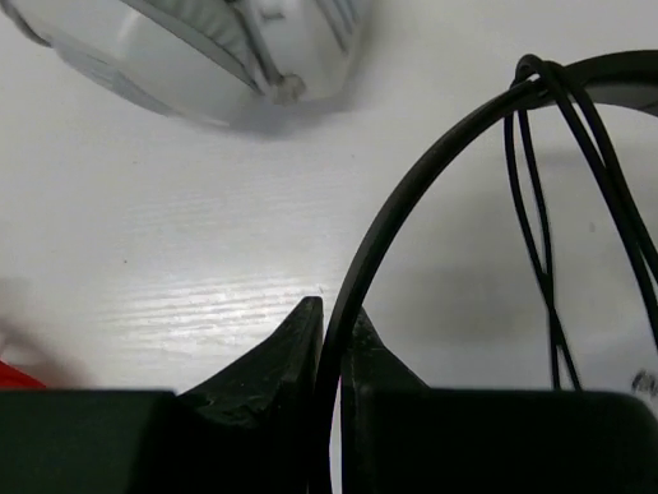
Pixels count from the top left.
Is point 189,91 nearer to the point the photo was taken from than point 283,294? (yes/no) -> Yes
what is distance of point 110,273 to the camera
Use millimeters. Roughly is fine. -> 276 mm
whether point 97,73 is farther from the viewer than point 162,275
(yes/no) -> No
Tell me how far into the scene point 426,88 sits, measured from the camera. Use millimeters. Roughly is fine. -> 264 mm
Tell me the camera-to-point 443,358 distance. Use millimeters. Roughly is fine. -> 254 mm
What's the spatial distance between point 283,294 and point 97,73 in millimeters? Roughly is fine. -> 131 mm
